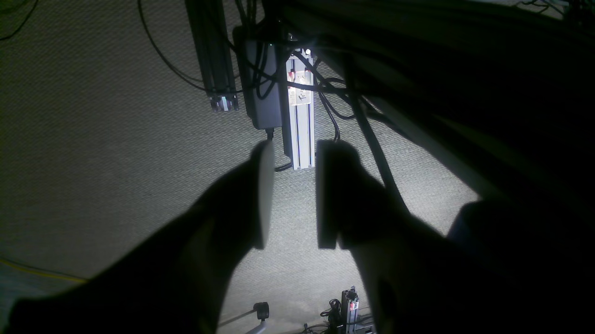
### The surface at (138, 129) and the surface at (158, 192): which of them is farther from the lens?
Farther: the surface at (158, 192)

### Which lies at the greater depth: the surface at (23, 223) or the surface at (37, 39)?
The surface at (23, 223) is the farther one.

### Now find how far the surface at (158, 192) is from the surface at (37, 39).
Approximately 398 millimetres.

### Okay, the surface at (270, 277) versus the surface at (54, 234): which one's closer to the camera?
Closer: the surface at (54, 234)

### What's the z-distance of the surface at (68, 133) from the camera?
It's about 562 millimetres away.

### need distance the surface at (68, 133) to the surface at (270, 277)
roughly 785 millimetres

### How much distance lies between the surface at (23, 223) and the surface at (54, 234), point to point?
roughly 75 millimetres

